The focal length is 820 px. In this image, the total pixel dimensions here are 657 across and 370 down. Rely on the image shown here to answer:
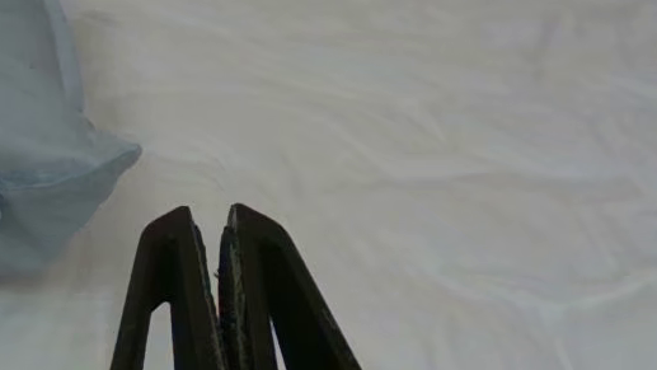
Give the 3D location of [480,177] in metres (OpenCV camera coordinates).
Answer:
(0.119, -0.004, 0.711)

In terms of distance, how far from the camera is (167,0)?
3.078ft

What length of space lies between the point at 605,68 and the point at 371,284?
0.481 m

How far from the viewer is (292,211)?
619 mm

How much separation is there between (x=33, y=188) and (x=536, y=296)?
35.5cm

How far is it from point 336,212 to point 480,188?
0.131 m

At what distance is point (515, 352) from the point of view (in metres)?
0.544

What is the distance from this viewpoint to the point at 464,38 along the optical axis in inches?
37.51

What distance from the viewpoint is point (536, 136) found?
2.578 ft

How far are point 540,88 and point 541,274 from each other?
0.305 meters

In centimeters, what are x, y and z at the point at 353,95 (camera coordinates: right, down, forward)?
(1.9, -8.2, 80.1)

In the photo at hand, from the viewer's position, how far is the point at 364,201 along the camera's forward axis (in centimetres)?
65.0

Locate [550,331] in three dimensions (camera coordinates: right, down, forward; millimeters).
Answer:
(141, 97, 566)

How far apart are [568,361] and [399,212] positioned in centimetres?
16.6

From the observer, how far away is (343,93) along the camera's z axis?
2.635ft

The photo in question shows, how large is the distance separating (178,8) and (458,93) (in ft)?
1.051

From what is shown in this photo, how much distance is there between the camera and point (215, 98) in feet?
2.481

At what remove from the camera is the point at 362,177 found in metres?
0.683
